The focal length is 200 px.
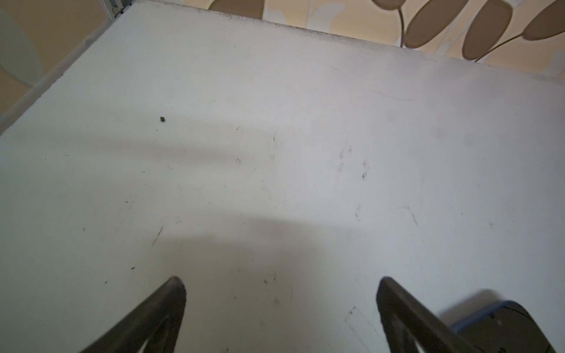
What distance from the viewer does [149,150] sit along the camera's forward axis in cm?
17.5

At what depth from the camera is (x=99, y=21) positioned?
0.320m

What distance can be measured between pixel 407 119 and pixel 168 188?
11.07 inches

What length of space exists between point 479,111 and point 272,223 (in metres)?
0.348

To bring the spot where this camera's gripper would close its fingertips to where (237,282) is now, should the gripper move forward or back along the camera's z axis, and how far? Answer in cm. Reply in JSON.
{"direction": "forward", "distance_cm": 4.0}

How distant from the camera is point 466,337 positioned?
0.128 metres

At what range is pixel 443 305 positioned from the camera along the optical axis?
144 millimetres

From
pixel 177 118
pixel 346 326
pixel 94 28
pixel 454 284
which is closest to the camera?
pixel 346 326

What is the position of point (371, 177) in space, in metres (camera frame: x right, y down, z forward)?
(0.089, 0.001, 0.196)

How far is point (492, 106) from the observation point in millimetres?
302

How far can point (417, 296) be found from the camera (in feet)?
0.475

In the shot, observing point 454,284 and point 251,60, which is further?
point 251,60

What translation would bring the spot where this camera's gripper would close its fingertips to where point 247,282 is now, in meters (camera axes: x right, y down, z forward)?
(-0.023, 0.017, 0.040)

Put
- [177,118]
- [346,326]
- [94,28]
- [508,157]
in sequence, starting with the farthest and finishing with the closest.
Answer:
[94,28] → [508,157] → [177,118] → [346,326]

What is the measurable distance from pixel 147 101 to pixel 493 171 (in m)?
0.390

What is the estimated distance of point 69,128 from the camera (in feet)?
0.571

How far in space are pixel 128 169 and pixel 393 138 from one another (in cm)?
27.0

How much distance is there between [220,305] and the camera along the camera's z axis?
12.6 cm

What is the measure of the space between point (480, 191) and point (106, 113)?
0.385 m

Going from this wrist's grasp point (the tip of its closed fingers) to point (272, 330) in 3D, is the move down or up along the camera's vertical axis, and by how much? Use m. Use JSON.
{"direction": "down", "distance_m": 0.039}

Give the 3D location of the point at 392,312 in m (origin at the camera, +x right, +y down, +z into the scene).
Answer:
(0.046, 0.053, 0.081)

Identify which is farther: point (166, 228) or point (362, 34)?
point (362, 34)

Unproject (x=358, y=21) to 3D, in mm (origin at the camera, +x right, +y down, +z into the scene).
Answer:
(140, -265, 358)

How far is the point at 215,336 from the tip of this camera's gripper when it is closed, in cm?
6.0

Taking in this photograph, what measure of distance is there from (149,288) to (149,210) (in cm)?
5.2

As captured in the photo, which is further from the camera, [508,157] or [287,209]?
[508,157]

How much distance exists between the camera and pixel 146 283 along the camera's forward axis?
4.96 inches
